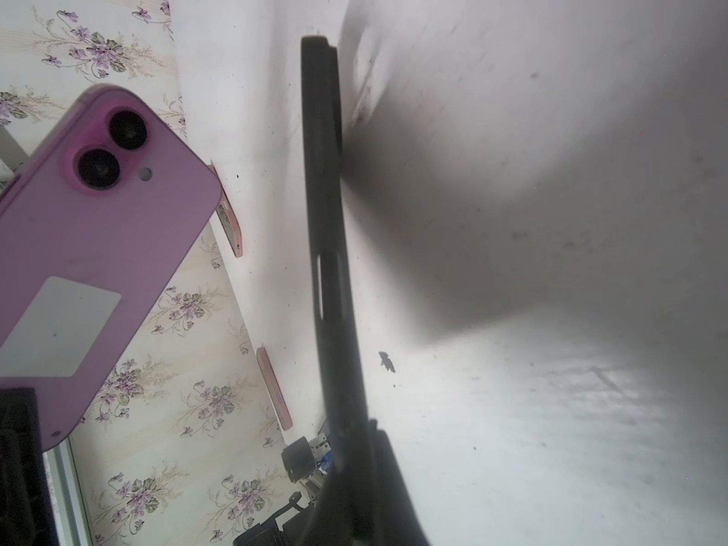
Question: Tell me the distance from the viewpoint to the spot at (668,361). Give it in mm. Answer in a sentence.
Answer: In camera coordinates, the spot at (668,361) has a depth of 72 mm.

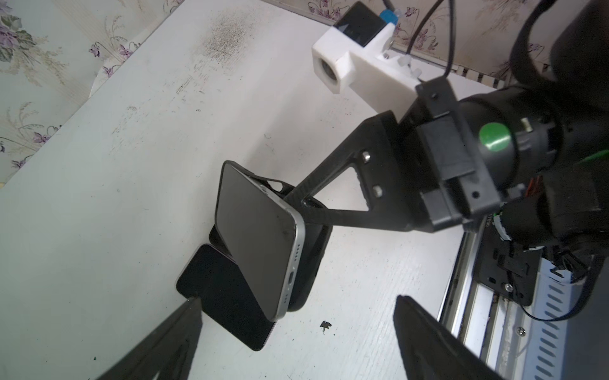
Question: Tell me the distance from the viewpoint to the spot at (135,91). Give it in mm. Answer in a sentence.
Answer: In camera coordinates, the spot at (135,91) has a depth of 424 mm.

